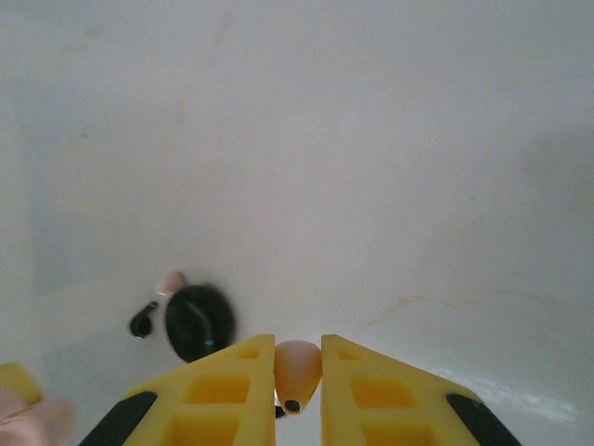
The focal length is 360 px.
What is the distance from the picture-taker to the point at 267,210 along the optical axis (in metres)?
0.191

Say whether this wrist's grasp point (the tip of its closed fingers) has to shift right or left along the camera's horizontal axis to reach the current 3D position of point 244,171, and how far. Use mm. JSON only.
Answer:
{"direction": "left", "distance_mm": 28}

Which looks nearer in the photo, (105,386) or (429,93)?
(429,93)

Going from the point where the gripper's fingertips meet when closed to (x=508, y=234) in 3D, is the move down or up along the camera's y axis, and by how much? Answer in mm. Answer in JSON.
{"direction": "up", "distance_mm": 29}

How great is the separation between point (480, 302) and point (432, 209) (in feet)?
0.130

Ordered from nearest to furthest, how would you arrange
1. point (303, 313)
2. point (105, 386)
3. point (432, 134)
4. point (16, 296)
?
point (432, 134) < point (303, 313) < point (105, 386) < point (16, 296)

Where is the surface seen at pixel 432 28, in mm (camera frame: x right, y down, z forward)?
(52, -72, 135)

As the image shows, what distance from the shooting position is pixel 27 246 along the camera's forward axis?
38.4cm

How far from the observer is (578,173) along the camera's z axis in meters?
0.116

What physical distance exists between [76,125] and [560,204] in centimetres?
32.3

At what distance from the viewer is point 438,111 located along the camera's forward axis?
13.8 centimetres

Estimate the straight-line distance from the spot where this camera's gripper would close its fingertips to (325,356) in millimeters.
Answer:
17

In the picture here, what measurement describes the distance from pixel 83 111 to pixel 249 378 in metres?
0.290

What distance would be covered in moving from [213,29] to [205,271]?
13.9 cm

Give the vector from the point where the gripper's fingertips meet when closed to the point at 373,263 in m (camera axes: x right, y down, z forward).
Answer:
(0.034, -0.016, 0.067)

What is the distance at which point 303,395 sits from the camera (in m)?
0.077

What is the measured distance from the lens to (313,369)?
0.079 metres

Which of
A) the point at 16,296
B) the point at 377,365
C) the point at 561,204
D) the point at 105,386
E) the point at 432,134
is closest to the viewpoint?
the point at 377,365

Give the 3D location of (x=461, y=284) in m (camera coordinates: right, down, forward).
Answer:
(0.065, 0.025, 0.141)

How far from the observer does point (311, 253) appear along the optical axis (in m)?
0.179

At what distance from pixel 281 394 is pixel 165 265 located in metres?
0.191

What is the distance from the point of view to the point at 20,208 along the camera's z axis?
14.95 inches

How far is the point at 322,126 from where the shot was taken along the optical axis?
167 mm

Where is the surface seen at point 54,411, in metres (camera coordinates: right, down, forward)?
(-0.101, 0.080, 0.152)

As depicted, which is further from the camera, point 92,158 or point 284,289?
point 92,158

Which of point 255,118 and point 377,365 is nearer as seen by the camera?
point 377,365

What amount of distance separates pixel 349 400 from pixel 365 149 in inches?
4.52
